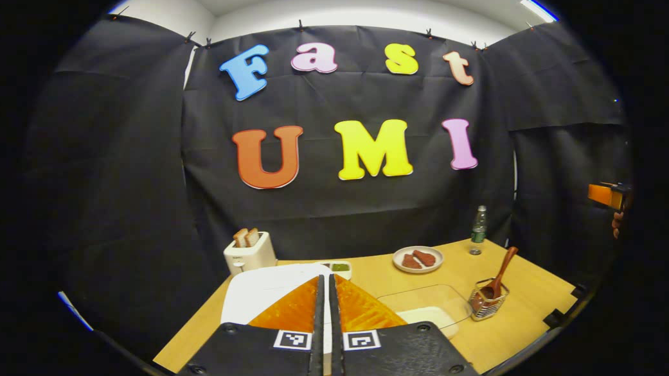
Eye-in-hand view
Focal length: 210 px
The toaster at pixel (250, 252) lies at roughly 0.57 m from the camera.
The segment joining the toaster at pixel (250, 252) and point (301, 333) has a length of 0.59 m.
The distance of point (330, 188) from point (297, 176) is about 0.16 m.
